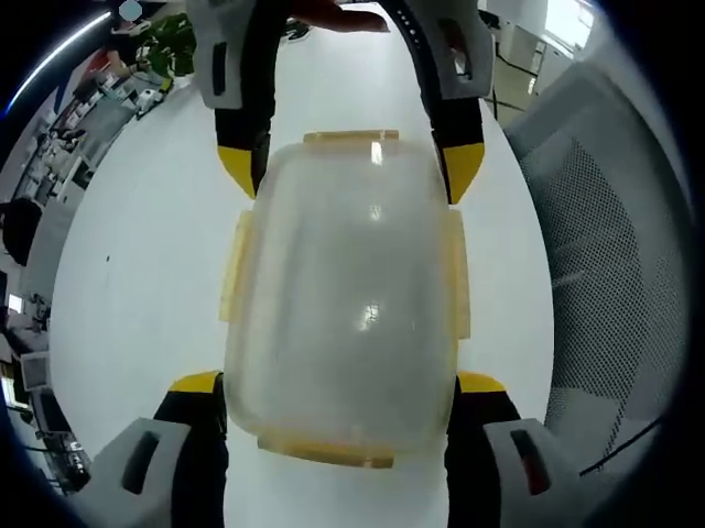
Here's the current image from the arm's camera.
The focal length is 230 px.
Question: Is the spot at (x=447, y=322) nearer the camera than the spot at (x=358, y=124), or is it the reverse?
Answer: the spot at (x=447, y=322)

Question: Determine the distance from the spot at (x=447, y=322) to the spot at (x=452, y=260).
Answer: around 3cm

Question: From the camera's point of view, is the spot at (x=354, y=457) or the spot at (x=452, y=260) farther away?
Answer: the spot at (x=452, y=260)

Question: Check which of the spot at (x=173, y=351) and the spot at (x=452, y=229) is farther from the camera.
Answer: the spot at (x=173, y=351)

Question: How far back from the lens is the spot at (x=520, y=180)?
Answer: around 19cm

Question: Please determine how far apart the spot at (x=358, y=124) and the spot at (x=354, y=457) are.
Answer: around 30cm

